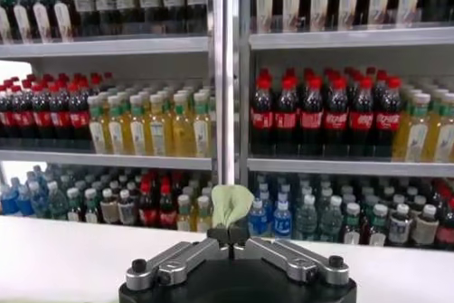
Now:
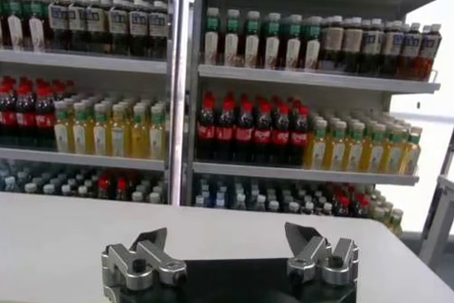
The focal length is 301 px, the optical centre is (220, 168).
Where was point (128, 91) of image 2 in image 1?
[172, 79]
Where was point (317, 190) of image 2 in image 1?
[410, 186]
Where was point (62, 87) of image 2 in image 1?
[99, 80]
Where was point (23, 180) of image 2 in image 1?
[67, 184]
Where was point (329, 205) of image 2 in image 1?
[432, 208]
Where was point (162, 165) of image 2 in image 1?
[210, 164]
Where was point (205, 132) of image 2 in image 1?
[261, 120]
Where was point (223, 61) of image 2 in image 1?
[282, 27]
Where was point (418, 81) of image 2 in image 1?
out of view
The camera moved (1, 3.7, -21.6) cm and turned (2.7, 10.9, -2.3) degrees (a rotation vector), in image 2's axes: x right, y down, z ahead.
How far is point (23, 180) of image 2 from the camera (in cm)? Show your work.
Match in image 1: (67, 184)
Lens distortion: small
With the camera's turn undone = (67, 184) rotated by (-2.7, -10.9, 2.3) degrees = (-15, 193)
Shift in x = -15 - 23 = -38 px
Pixels from centre = -15 - 220 = -235 px
Depth = (focal length * move right - pixels from centre * move ahead) / shift = (301 * 1 - (-235) * (-21.6)) / (-38) = (301 - 5076) / (-38) = -4775 / (-38) = 125.7 cm
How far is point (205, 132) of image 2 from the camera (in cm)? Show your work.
Match in image 1: (261, 120)
Lens distortion: small
With the camera's turn undone = (261, 120) rotated by (-2.7, -10.9, 2.3) degrees = (205, 135)
Shift in y = 135 - 132 = 3 px, too small to triangulate
Depth by eye ≈ 111.9 cm
